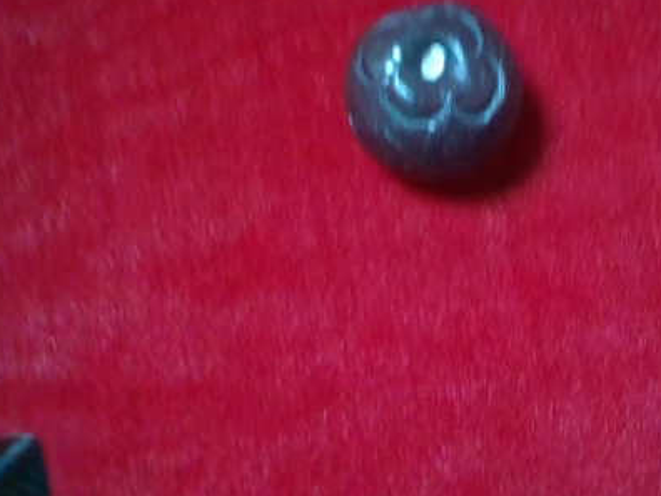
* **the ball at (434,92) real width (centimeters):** 6
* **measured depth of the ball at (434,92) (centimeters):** 32
